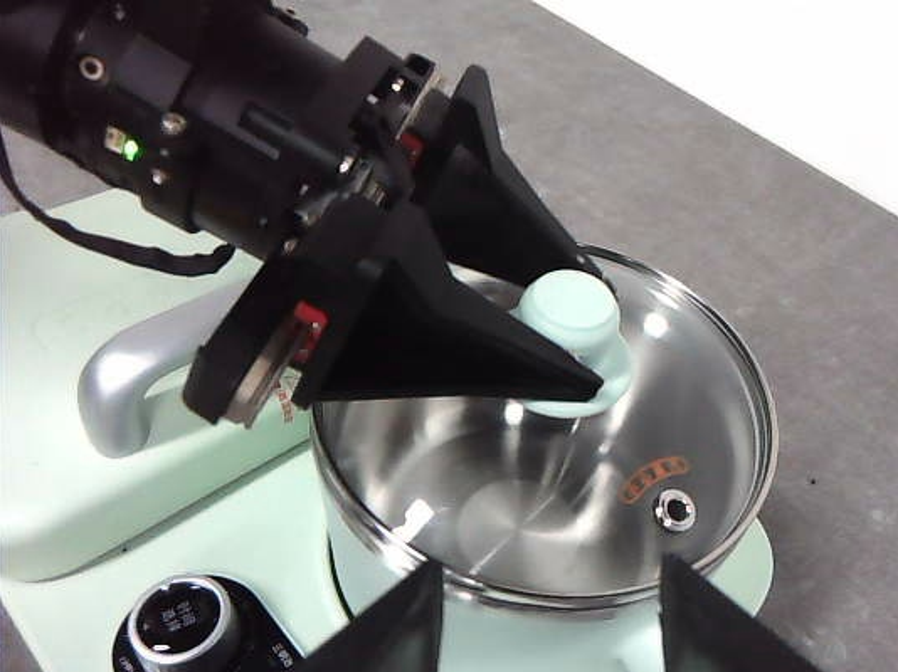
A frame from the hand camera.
- L/R offset from the jaws to the small steamer at [537, 647]: 0.5 cm to the left
- the small steamer at [537, 647] vertical offset from gripper line, gripper frame: 8.0 cm down
